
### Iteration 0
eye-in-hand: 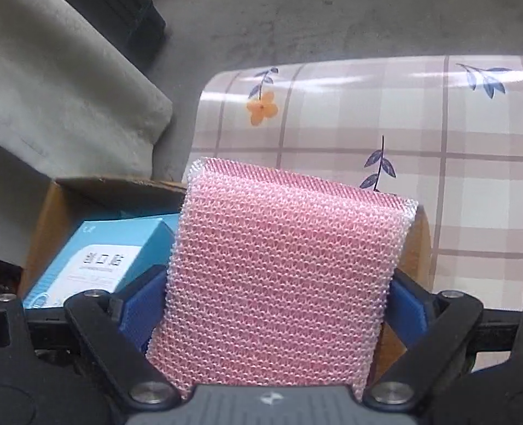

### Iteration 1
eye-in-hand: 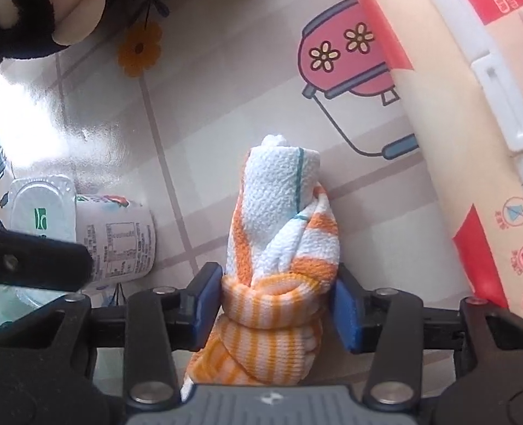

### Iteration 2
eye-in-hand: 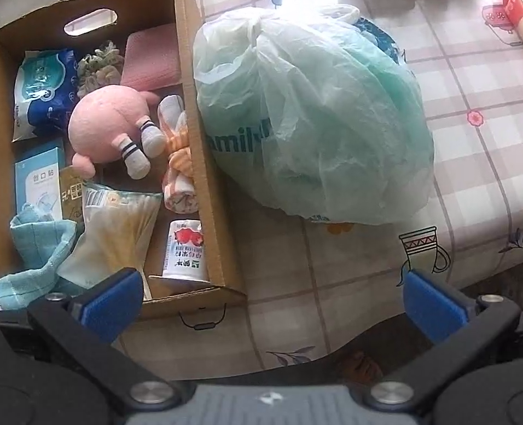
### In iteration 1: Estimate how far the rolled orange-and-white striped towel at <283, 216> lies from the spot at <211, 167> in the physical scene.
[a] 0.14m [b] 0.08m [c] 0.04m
[b]

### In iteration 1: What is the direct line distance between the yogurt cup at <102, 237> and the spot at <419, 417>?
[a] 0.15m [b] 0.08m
[a]

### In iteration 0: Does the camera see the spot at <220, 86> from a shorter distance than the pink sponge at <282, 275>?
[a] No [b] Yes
[a]

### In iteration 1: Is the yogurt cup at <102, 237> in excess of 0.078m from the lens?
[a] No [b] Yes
[b]

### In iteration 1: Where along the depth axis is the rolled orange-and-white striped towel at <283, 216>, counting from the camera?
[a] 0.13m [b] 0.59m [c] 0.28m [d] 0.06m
[a]

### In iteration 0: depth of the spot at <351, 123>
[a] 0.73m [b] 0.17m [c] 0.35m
[c]

